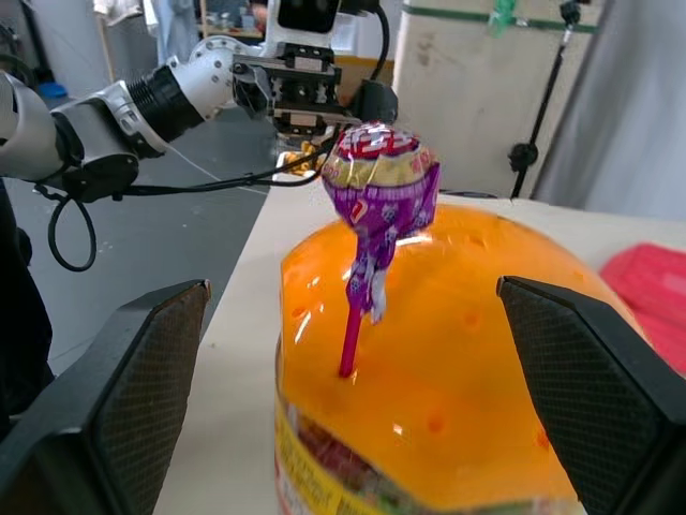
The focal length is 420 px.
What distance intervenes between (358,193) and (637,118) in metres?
1.222

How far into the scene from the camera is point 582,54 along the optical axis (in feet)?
3.165

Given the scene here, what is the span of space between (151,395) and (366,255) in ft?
0.189

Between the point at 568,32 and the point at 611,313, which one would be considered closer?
the point at 611,313

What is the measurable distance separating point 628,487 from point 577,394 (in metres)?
0.015

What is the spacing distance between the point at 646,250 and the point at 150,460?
69.6 cm

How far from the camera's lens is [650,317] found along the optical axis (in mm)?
472

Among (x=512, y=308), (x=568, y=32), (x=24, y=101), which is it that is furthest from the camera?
(x=568, y=32)

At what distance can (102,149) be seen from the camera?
13.59 inches

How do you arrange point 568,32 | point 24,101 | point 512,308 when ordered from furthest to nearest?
point 568,32 → point 24,101 → point 512,308

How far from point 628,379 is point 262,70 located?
0.945 ft

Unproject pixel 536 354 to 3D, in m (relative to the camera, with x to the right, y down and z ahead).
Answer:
(0.041, 0.021, 0.087)

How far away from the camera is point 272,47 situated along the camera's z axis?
1.024ft

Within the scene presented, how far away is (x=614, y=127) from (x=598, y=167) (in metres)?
0.112

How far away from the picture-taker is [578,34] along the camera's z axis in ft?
3.095

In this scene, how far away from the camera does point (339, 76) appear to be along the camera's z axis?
312mm

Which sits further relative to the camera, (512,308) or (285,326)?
(285,326)

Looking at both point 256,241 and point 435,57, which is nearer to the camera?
point 256,241

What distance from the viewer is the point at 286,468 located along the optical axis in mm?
168

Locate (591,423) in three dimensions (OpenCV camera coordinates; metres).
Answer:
(0.042, 0.028, 0.069)

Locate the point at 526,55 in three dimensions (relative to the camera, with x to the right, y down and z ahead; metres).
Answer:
(0.441, -0.464, 0.975)

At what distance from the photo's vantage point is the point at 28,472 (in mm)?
54

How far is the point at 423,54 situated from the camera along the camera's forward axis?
1.004 metres
